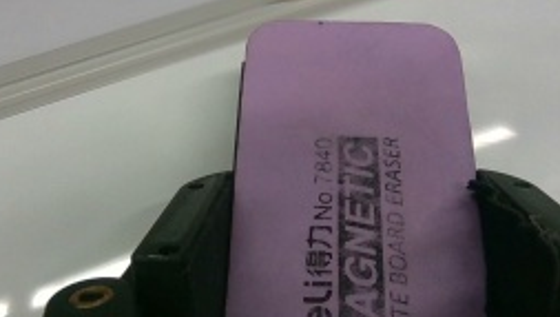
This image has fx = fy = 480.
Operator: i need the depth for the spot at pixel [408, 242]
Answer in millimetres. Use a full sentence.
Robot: Along the camera's viewing axis, the spot at pixel [408, 242] is 84 millimetres out.
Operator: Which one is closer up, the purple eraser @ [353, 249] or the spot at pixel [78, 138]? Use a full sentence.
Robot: Of the two, the purple eraser @ [353, 249] and the spot at pixel [78, 138], the one nearest the camera is the purple eraser @ [353, 249].
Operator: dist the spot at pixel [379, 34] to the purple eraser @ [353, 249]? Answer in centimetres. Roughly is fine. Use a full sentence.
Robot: The vector from the spot at pixel [379, 34] to the purple eraser @ [353, 249] has a length of 5 centimetres.
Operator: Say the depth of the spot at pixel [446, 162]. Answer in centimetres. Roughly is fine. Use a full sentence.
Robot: Measured from the camera, the spot at pixel [446, 162] is 9 centimetres away.
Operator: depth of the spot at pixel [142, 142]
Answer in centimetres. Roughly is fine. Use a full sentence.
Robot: The camera is separated from the spot at pixel [142, 142] by 14 centimetres.
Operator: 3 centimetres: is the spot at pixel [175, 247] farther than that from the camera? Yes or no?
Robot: Yes.
